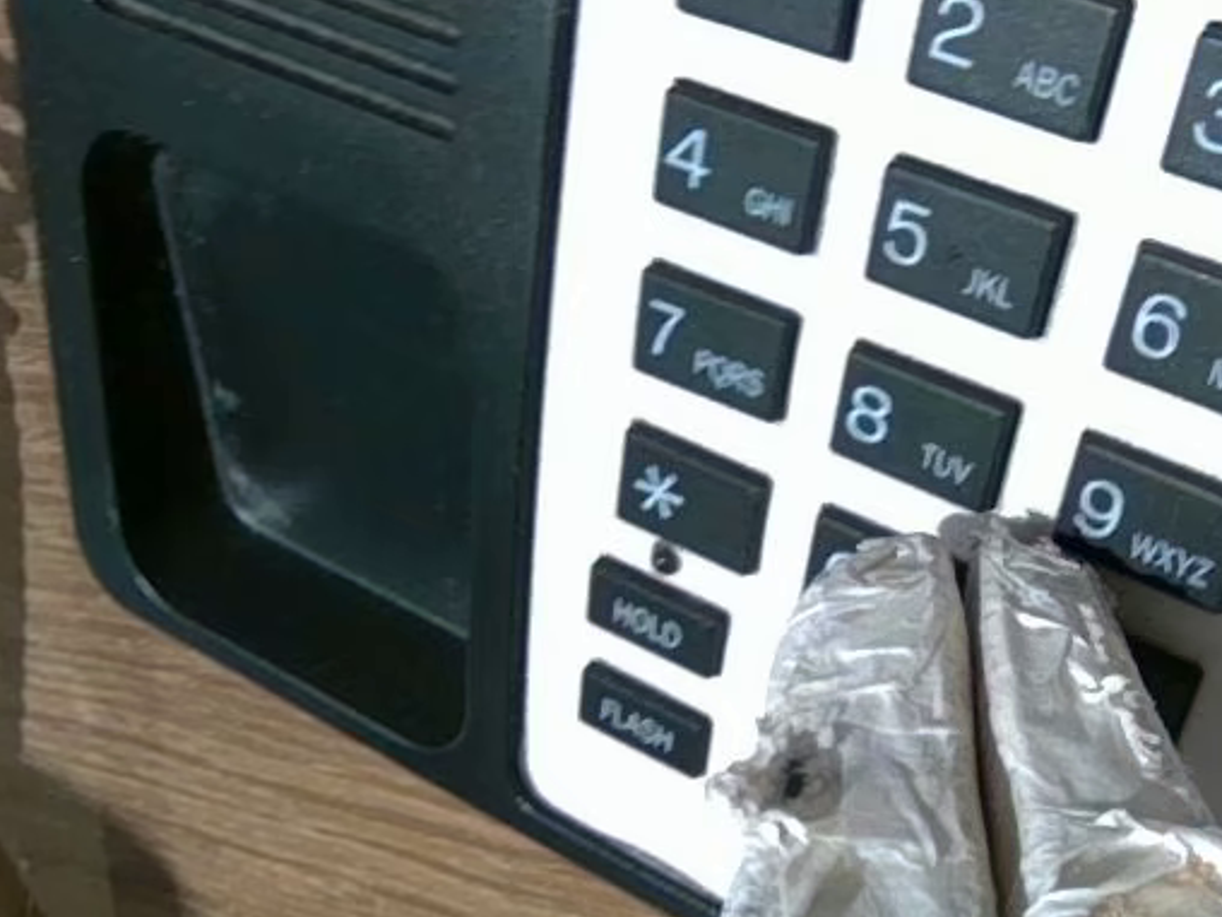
- Sanity check: how long is the keys really? In cm, please.
- 1.4cm end to end.
- Depth to the keys, please. In cm, please.
- I'd say 11.3cm.
